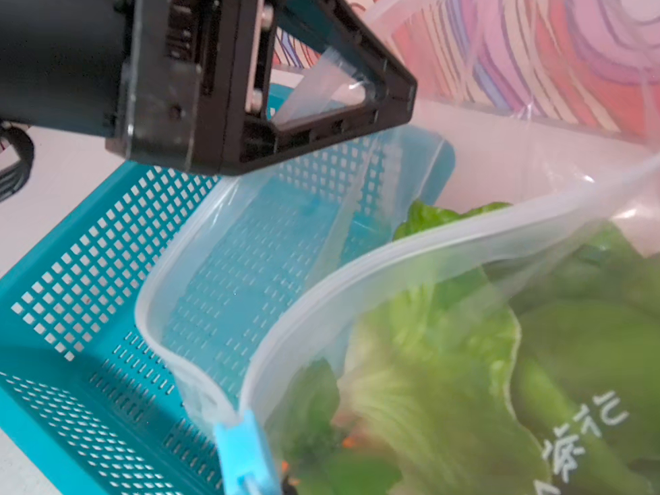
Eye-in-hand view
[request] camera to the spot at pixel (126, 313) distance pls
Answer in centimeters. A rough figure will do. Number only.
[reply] 42
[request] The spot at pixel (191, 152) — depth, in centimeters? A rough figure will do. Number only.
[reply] 9
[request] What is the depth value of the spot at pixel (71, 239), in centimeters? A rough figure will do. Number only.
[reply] 37
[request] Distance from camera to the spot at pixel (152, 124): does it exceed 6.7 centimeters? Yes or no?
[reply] yes
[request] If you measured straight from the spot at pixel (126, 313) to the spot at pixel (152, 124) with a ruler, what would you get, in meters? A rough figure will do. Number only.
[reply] 0.39
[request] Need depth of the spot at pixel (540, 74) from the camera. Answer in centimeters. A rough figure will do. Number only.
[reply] 55
